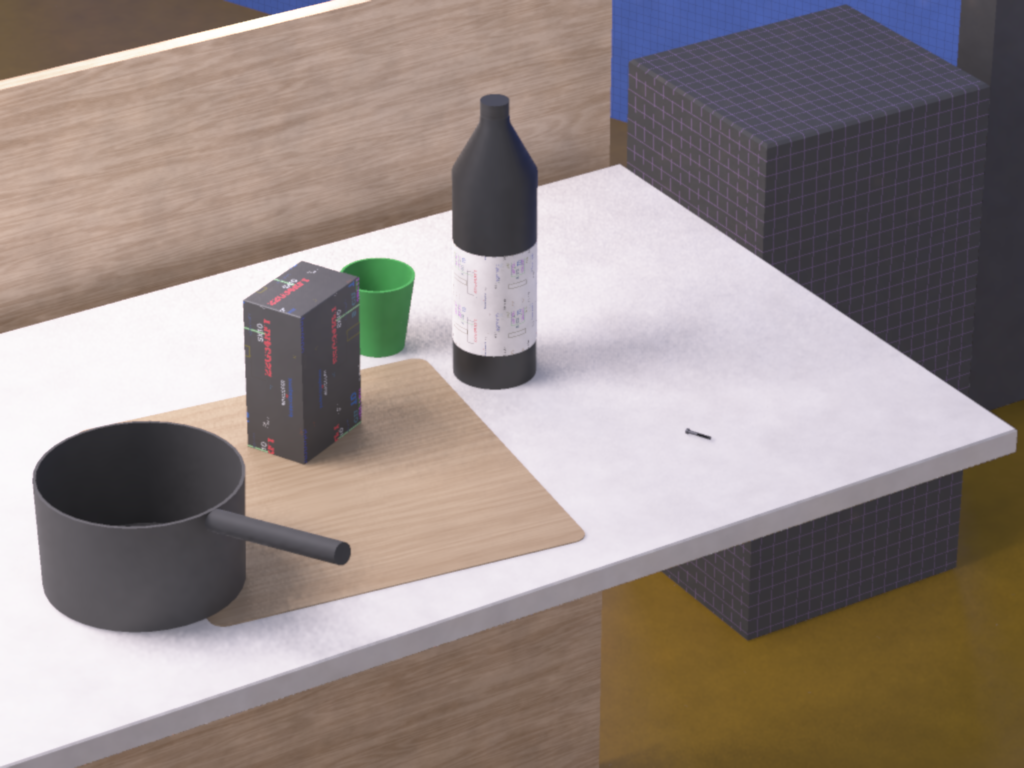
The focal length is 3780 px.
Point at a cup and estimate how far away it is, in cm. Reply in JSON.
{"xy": [383, 304], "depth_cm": 394.9}
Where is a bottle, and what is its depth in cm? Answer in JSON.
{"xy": [494, 254], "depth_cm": 385.3}
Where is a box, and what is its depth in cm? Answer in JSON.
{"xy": [302, 361], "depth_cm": 373.2}
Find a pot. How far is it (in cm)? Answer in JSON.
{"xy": [154, 557], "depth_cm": 347.9}
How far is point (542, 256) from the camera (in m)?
4.197
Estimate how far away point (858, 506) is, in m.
5.144
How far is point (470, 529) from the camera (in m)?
3.682
